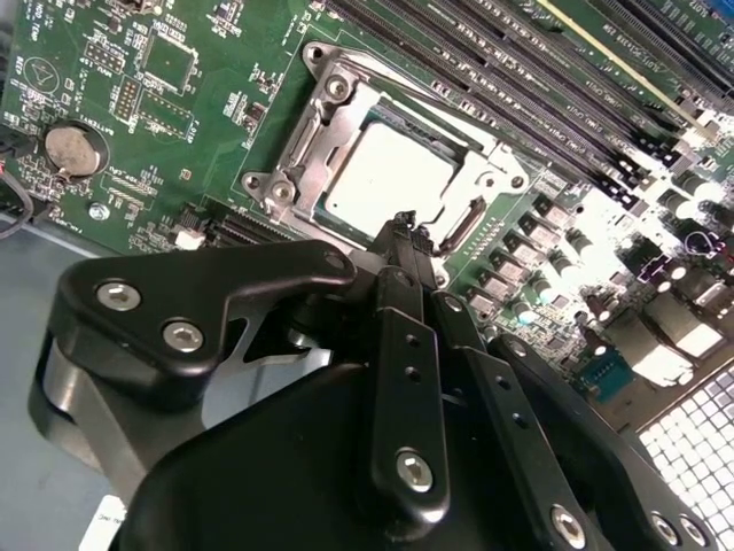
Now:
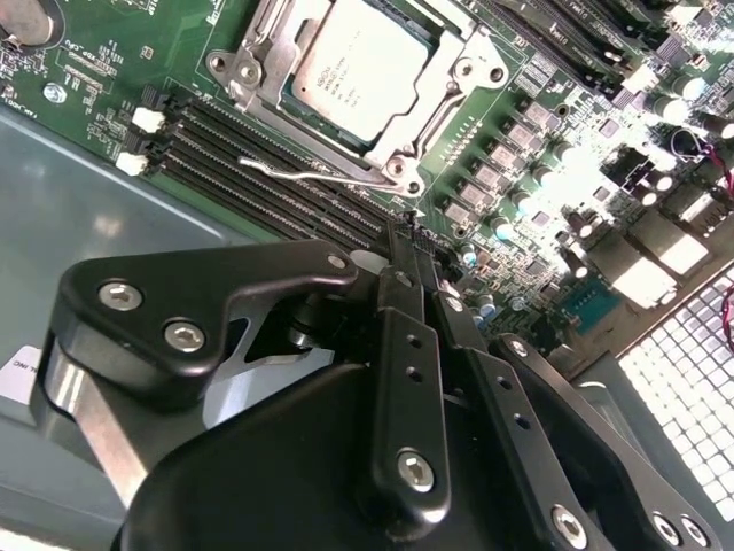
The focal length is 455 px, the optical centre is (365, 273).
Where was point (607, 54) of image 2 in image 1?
[621, 163]
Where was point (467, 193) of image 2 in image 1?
[491, 286]
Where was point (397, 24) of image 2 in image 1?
[423, 147]
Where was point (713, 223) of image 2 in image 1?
[726, 306]
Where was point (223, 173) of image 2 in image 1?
hidden
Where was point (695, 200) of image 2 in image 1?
[708, 285]
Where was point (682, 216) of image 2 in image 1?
[696, 301]
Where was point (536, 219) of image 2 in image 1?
[555, 303]
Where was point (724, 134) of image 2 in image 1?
[732, 229]
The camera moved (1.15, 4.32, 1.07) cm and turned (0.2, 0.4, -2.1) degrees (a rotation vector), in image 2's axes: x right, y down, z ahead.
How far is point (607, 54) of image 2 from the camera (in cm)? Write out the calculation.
Match in image 1: (621, 163)
Lens distortion: small
With the camera's turn undone = (621, 163) rotated by (-0.2, -0.4, 2.1) degrees = (620, 174)
Disparity in y = 174 − 54 = 120 px
Pixels from centre = 174 − 273 = -99 px
Depth = (focal length × move down − pixels from centre × move ahead) / disparity = (455 × 4.32 − (-99) × 1.07) / 120 = (1965.6 − (-105.93)) / 120 = 2071.53 / 120 = 17.3 cm
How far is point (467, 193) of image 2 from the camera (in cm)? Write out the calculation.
Match in image 1: (491, 286)
Lens distortion: small
With the camera's turn undone = (491, 286) rotated by (-0.2, -0.4, 2.1) degrees = (487, 292)
Disparity in y = 292 − 193 = 99 px
Pixels from centre = 292 − 273 = 19 px
Depth = (focal length × move down − pixels from centre × move ahead) / disparity = (455 × 4.32 − 19 × 1.07) / 99 = (1965.6 − 20.33) / 99 = 1945.27 / 99 = 19.6 cm
